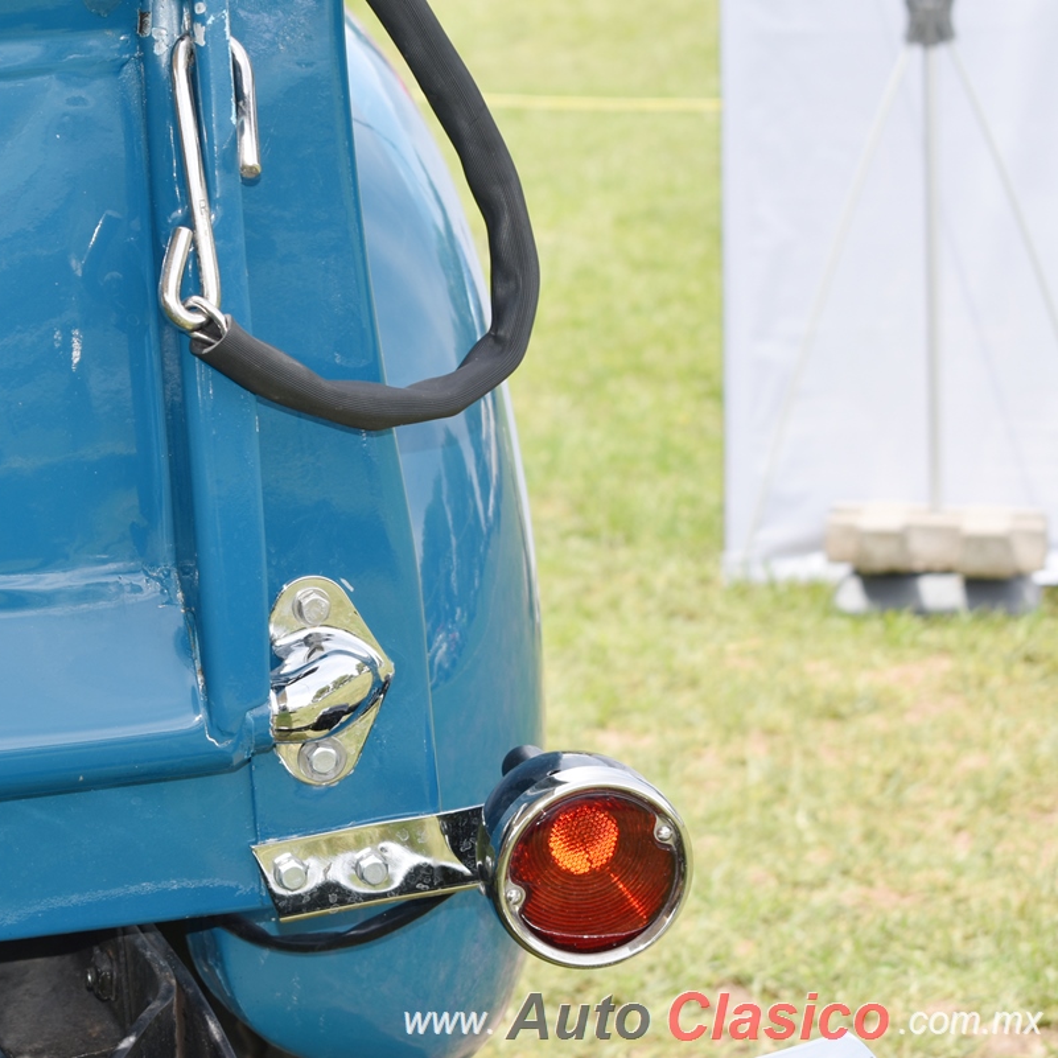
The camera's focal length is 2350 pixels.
will need to grip the chrome tail light housing, how wide is it
Answer in feet.
=> 0.3ft.
how wide the chrome tailgate latch is, in feet?
=> 0.2ft.
How long is the chrome hardware near (196, 205) in actual size, in feet?
=> 0.5ft.
